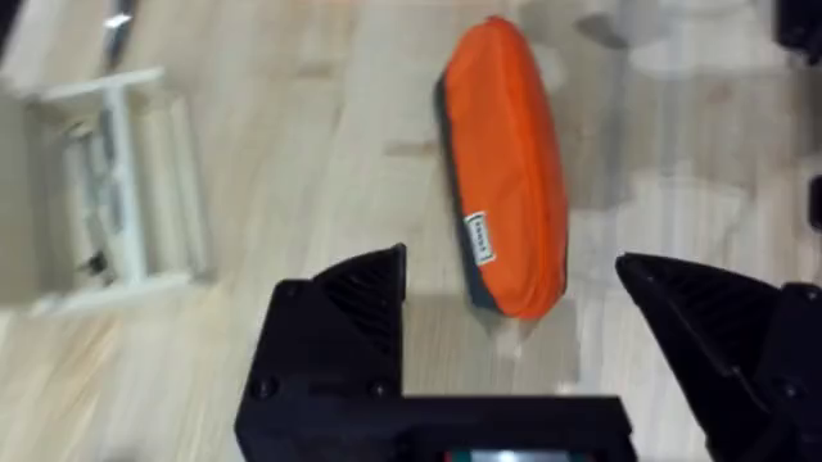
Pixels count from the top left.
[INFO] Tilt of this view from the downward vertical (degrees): 12°
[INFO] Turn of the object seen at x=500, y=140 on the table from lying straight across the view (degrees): 82°
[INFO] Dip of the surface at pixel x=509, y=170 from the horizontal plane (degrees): 65°
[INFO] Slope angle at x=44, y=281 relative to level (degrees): 81°
